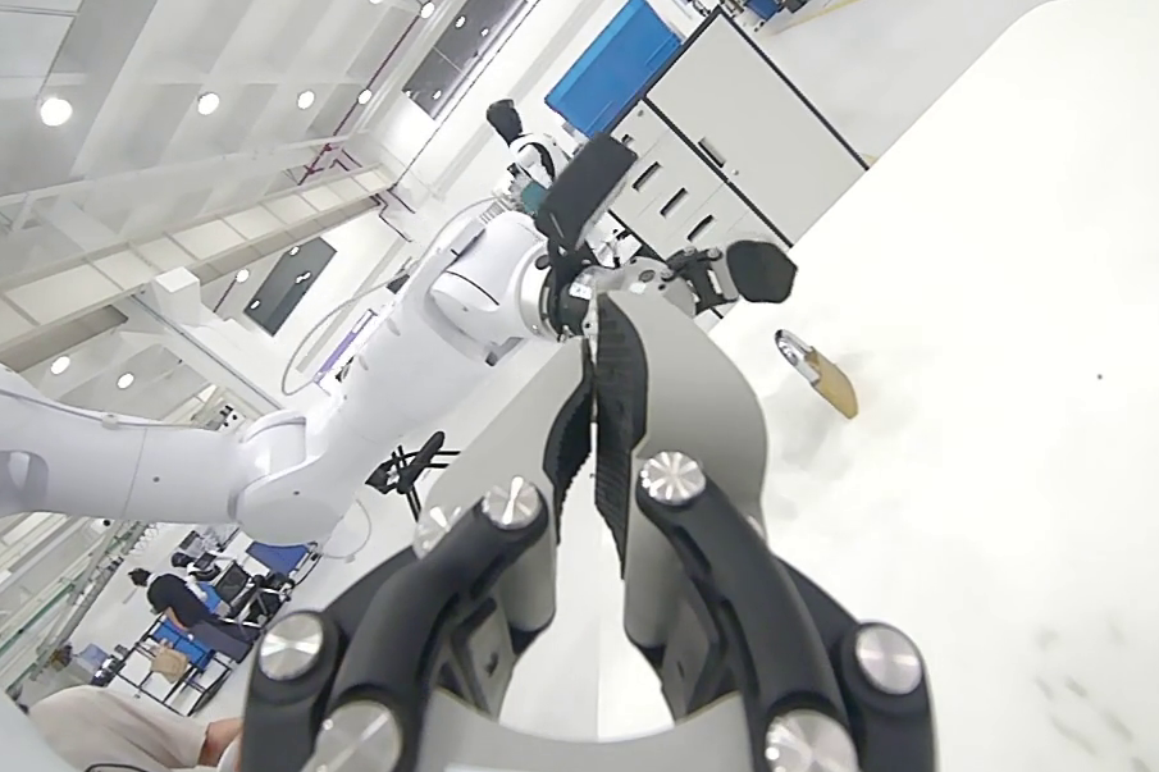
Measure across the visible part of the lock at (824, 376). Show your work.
True size ≈ 6.7 cm
Opposite edges: (779, 331), (858, 410)
Size in the image = √((858 - 779)² + (410 - 331)²) = 112 px
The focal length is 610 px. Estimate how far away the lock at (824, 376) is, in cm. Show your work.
Depth = focal length × true size / size in the image = 610 × 6.7 / 112 = 36.5 cm
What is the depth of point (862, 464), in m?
0.34
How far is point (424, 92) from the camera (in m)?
5.95
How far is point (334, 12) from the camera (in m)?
5.07
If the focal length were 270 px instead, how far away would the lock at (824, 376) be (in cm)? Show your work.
Depth = focal length × true size / size in the image = 270 × 6.7 / 112 = 16.2 cm
